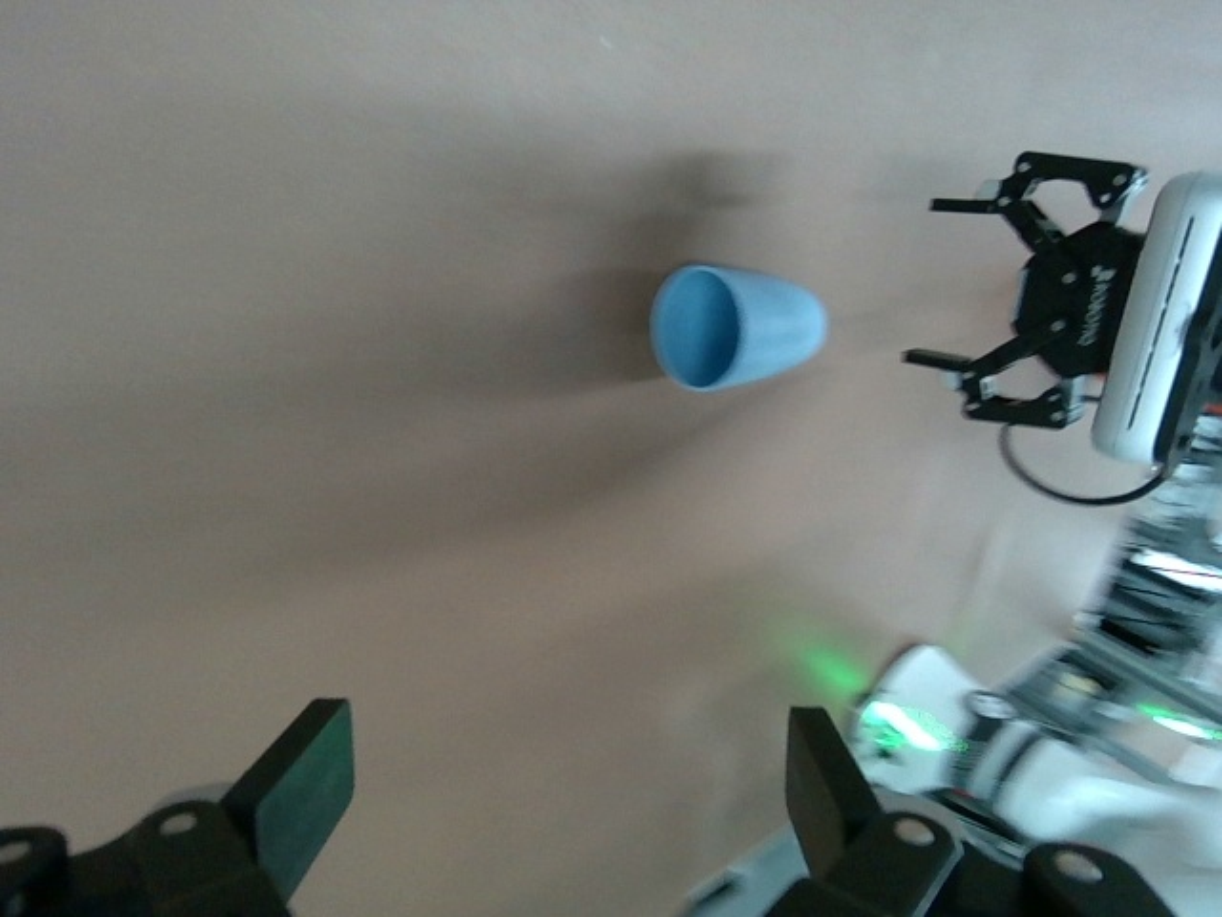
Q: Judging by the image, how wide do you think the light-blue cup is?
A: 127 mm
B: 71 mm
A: B
